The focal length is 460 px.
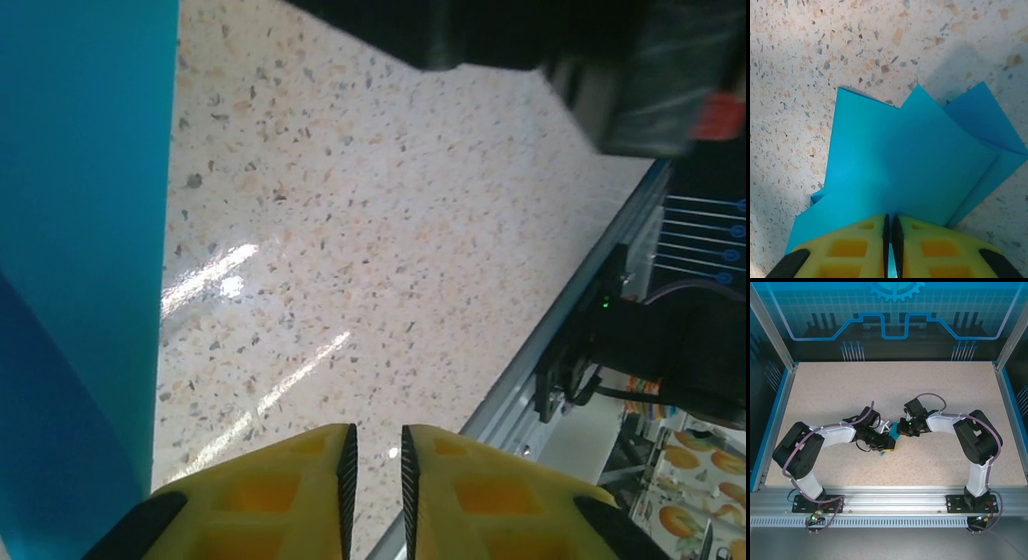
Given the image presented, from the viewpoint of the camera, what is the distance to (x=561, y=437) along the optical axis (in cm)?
48.3

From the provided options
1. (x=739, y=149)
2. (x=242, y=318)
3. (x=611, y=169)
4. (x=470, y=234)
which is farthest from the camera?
(x=739, y=149)

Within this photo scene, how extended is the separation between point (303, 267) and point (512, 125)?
0.136m

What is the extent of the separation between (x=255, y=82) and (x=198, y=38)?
0.052 feet

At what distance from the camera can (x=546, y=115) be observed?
0.790 feet

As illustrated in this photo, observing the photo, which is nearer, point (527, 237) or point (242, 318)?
point (242, 318)

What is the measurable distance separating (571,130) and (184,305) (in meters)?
0.255

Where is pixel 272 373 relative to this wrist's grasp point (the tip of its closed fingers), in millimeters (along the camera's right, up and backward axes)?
(-31, 6, -42)

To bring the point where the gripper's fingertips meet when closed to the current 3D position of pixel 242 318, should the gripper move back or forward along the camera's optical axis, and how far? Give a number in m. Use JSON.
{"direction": "forward", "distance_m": 0.028}

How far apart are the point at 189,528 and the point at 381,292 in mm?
116

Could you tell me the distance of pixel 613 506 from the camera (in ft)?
0.199

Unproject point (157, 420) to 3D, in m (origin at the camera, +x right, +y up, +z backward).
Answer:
(-0.052, -0.034, -0.109)

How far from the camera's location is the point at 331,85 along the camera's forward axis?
0.409 feet

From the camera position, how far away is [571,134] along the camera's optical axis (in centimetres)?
27.7

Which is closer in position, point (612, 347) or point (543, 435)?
point (612, 347)

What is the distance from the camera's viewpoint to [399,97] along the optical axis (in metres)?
0.148

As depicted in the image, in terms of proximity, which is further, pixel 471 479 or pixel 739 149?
pixel 739 149

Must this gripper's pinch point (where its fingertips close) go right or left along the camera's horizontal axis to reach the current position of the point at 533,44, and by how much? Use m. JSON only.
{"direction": "right", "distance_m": 0.020}

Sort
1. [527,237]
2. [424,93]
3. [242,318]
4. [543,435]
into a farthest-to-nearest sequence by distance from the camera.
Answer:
[543,435], [527,237], [424,93], [242,318]

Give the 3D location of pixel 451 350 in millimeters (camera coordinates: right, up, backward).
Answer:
(39, -35, -223)

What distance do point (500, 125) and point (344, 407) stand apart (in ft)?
0.461

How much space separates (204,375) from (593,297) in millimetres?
367

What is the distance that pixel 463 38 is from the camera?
0.061m

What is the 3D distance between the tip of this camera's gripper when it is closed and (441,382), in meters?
0.135

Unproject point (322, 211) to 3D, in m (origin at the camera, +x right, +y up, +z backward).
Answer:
(-0.015, 0.020, -0.134)

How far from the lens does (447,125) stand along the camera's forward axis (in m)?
0.172

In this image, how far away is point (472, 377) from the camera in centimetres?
25.3
